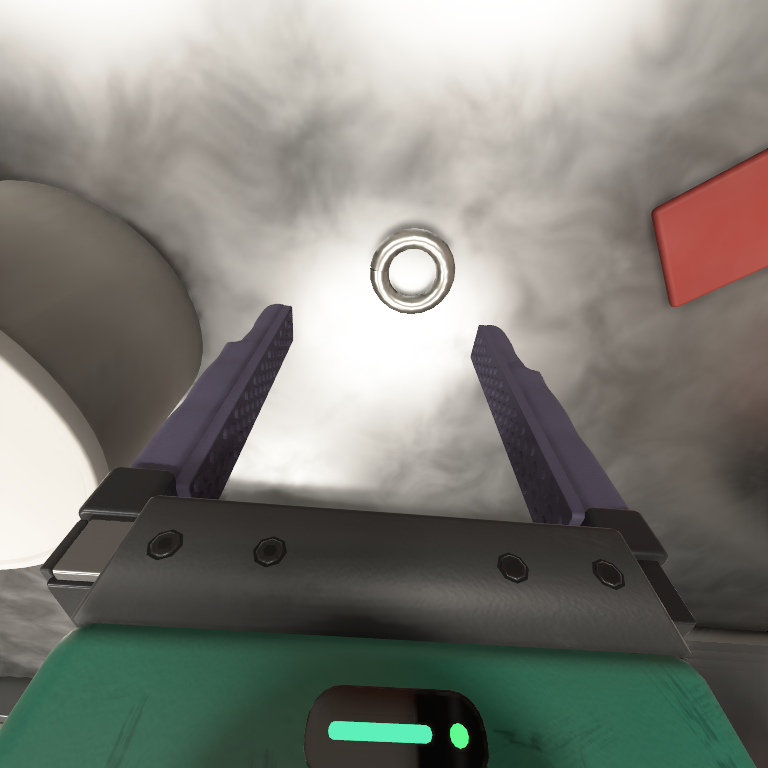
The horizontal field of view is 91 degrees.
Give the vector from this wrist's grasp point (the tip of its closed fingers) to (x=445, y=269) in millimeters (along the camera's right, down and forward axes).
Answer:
(37, -47, 61)

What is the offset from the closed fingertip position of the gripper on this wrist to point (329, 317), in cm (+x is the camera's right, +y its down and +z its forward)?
(-3.8, -2.3, 9.2)

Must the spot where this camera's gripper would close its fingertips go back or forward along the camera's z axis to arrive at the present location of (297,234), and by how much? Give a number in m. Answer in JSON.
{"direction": "forward", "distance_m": 0.062}

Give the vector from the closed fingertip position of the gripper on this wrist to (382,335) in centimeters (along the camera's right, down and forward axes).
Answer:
(-0.1, -1.1, 9.9)

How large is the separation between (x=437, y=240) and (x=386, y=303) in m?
0.049

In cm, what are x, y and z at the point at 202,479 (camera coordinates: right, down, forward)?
(-4.0, 2.1, 8.3)

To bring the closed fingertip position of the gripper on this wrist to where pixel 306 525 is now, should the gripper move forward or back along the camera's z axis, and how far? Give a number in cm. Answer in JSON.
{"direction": "back", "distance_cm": 10.7}

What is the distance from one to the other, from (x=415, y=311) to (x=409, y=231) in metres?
0.049

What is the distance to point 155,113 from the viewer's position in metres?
0.197

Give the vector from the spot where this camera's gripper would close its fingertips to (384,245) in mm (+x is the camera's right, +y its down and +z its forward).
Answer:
(0, -59, 55)

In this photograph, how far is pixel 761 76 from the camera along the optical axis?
0.607 feet

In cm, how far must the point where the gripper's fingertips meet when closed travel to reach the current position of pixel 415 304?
8.2

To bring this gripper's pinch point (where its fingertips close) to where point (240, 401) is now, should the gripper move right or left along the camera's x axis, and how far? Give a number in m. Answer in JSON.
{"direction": "left", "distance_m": 0.040}

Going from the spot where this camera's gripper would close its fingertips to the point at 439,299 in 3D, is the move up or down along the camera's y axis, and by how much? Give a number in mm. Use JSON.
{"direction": "up", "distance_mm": 31}

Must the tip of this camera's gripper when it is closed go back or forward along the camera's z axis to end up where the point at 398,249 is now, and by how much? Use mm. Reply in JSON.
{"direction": "forward", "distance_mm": 55}

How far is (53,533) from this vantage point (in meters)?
0.187

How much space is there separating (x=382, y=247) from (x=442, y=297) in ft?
0.161

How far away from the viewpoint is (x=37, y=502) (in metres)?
0.174

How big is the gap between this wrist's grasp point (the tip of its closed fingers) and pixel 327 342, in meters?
0.111

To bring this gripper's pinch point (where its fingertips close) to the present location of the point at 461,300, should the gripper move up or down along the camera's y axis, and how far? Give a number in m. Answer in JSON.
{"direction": "up", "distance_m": 0.033}
